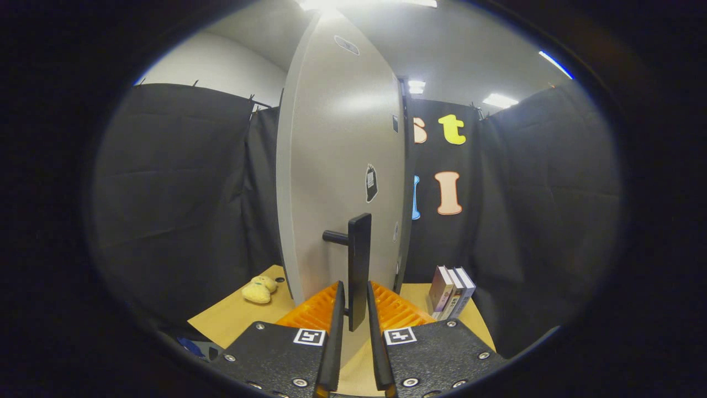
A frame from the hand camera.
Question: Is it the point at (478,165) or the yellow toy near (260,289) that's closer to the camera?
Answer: the yellow toy near (260,289)

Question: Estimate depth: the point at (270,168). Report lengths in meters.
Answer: approx. 1.101 metres

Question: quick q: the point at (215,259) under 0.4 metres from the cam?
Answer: no

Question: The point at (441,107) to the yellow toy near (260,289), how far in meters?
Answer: approx. 1.574 metres

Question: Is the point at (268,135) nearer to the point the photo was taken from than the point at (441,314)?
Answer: no

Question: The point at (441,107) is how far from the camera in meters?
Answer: approx. 0.961 metres

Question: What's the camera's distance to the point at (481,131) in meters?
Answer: approx. 0.918 metres

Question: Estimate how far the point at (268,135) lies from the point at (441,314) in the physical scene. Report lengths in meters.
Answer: approx. 1.558 metres

